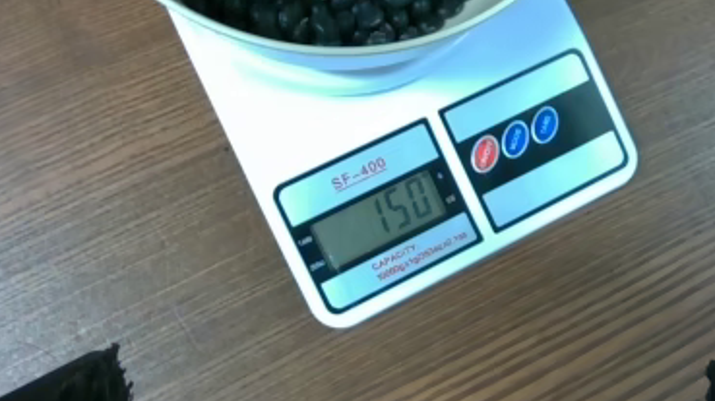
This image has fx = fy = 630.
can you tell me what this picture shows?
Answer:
a white digital kitchen scale reading 150 sits on a brown wood-grain surface with a light-coloured bowl of small, dark, round pieces on top, and dark gripper tips show at the lower edges.
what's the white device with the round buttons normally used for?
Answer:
it's a kitchen scale, used for weighing food and ingredients.
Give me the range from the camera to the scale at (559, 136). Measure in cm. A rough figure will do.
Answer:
26
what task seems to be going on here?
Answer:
weighing a bowl of small dark items
